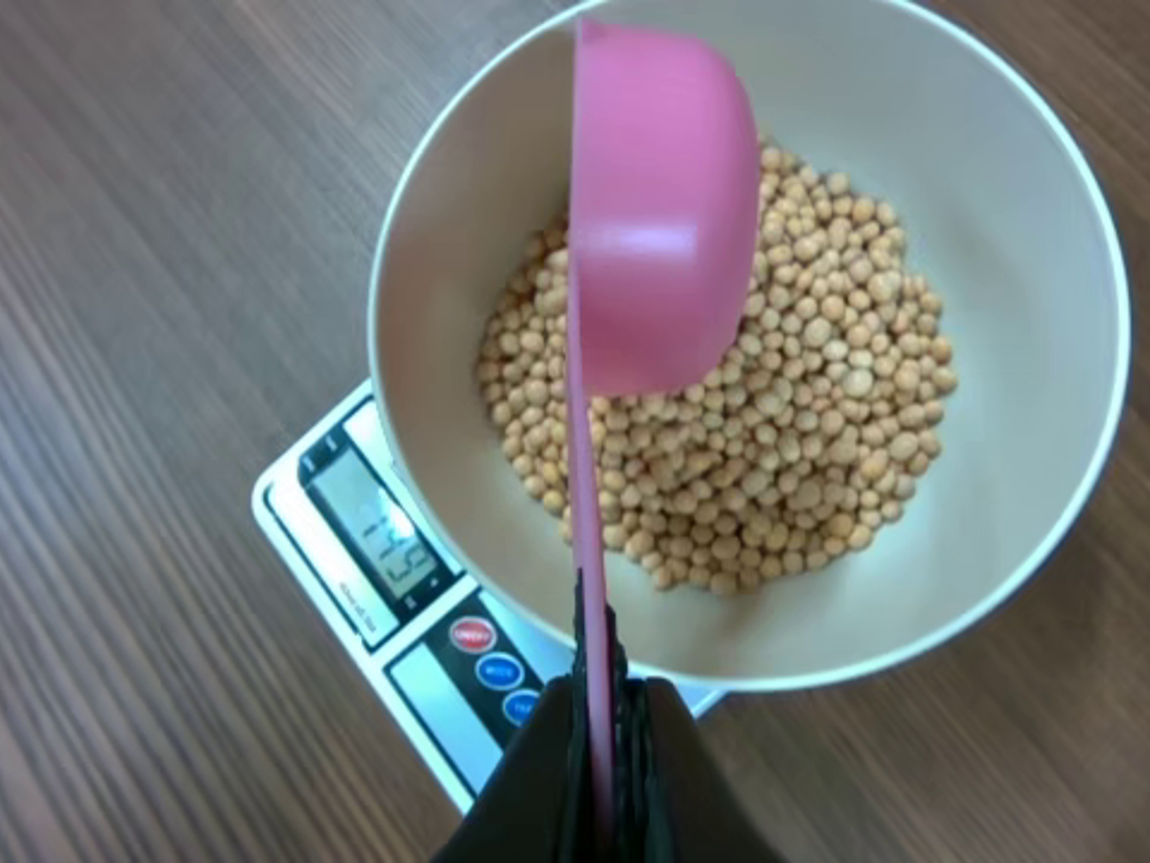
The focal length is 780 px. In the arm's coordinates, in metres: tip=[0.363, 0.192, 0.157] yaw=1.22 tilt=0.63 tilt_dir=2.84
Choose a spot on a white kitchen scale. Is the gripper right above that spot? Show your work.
White kitchen scale: pixel (458, 662)
Where the gripper would land: (626, 660)
Offset right in the image: about -0.055 m
Offset up in the image: about -0.007 m
Image right, in the arm's axes = (cos(yaw), sin(yaw)) = (cos(1.22), sin(1.22)) = (0.344, 0.939)
Image up, in the arm's axes = (-sin(yaw), cos(yaw)) = (-0.939, 0.344)
Move = offset right * image right + offset up * image up = -0.055 * (0.344, 0.939) + (-0.007) * (-0.939, 0.344) = (-0.012, -0.054) m
Target = tip + move = (0.363, 0.192) + (-0.012, -0.054) = (0.351, 0.138) m
Length of the move = sqrt((-0.012)^2 + (-0.054)^2) = 0.055 m
Lined up (within 0.02 m)? 0.055 >= 0.02, so no
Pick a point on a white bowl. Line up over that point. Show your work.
White bowl: pixel (885, 94)
Where the gripper would land: (626, 660)
Offset right in the image: about 0.066 m
Offset up in the image: about 0.141 m
Image right, in the arm's axes = (cos(yaw), sin(yaw)) = (cos(1.22), sin(1.22)) = (0.344, 0.939)
Image up, in the arm's axes = (-sin(yaw), cos(yaw)) = (-0.939, 0.344)
Move = offset right * image right + offset up * image up = 0.066 * (0.344, 0.939) + 0.141 * (-0.939, 0.344) = (-0.110, 0.110) m
Target = tip + move = (0.363, 0.192) + (-0.110, 0.110) = (0.253, 0.302) m
Length of the move = sqrt((-0.110)^2 + 0.110^2) = 0.156 m
Lined up already (within 0.02 m)? 0.156 >= 0.02, so no
